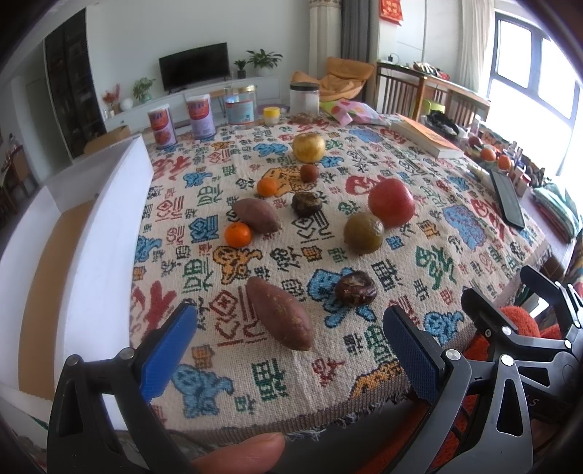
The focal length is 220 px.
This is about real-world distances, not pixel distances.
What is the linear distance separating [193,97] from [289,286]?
54.1 centimetres

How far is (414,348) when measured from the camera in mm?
73

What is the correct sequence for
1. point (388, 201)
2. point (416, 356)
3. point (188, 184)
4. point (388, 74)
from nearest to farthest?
point (416, 356)
point (388, 201)
point (188, 184)
point (388, 74)

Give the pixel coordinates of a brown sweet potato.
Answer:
(278,317)

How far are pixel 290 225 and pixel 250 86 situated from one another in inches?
17.64

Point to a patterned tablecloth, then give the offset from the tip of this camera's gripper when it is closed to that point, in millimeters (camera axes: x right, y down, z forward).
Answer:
(363, 350), offset (72, 70, 59)

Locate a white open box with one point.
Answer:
(91, 234)

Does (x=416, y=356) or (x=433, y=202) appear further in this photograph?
(x=433, y=202)

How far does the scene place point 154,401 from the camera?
14.8cm

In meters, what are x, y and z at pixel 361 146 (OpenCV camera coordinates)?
(0.174, -0.226, 0.482)

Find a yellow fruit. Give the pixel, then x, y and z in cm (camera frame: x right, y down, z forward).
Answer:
(309, 147), at (3.9, -17.2, 38.7)

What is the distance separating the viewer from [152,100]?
201.1cm

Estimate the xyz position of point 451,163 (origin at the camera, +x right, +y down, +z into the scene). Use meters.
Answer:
(0.436, -0.209, 0.458)

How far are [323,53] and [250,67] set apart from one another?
0.923 m

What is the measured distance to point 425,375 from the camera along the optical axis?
61 mm

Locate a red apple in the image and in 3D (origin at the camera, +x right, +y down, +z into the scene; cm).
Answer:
(390,201), at (12.9, -5.0, 26.0)

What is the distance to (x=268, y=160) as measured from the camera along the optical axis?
1.402 ft

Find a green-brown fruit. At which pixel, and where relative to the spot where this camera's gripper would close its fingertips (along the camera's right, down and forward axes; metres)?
(363, 234), offset (0.084, -0.043, 0.111)

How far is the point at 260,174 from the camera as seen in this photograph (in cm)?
39.2

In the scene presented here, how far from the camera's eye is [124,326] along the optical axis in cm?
19.0

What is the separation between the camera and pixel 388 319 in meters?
0.102

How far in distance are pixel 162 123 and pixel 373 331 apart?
25.12 inches

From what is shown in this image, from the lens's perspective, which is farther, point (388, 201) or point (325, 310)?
point (388, 201)
